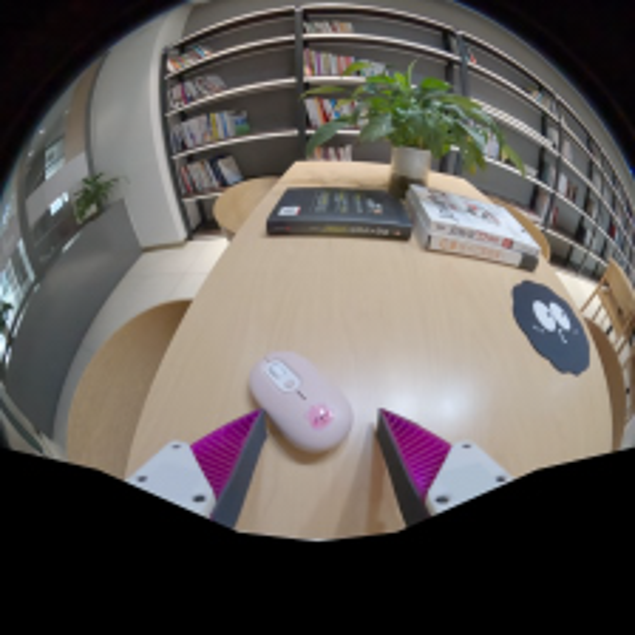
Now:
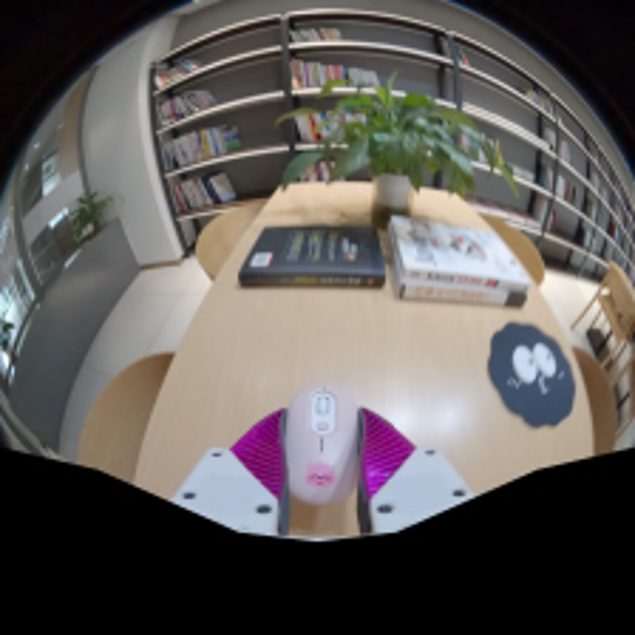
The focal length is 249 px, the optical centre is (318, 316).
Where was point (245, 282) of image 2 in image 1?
[272, 230]
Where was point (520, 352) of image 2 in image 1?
[538, 305]
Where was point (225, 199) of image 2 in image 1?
[231, 182]
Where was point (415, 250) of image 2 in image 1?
[437, 210]
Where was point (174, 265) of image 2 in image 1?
[177, 247]
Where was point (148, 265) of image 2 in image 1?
[151, 247]
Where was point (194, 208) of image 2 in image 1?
[199, 190]
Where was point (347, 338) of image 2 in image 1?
[381, 278]
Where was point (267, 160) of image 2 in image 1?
[275, 144]
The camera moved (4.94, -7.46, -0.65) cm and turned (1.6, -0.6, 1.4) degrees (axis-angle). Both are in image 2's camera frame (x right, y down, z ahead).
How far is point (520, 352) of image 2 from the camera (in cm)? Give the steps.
Same point in image 1: (538, 305)
Lens distortion: too large to triangulate
Depth ~ 28.6 cm
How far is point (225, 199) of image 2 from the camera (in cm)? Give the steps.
Same point in image 1: (231, 182)
Lens distortion: too large to triangulate
Depth ~ 179.8 cm
